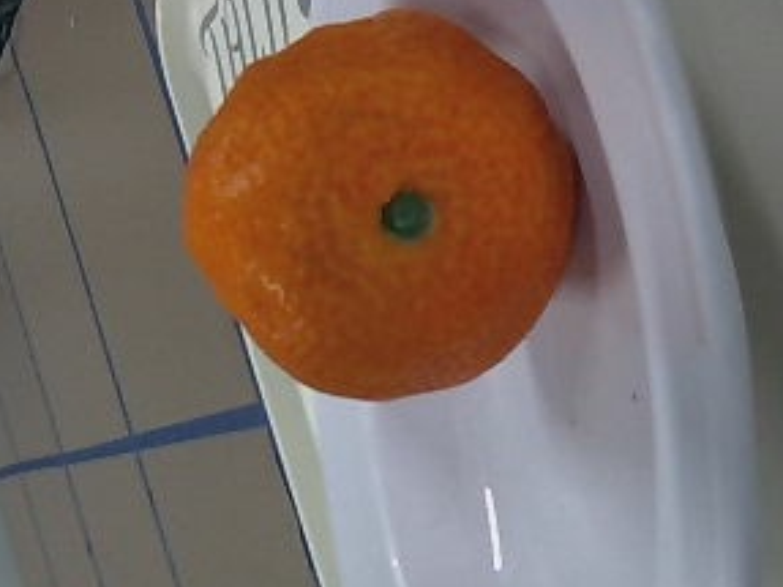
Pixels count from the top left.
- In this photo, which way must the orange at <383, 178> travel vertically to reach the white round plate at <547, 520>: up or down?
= down
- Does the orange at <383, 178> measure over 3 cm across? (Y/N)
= Y
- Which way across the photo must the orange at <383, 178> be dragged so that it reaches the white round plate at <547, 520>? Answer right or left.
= right
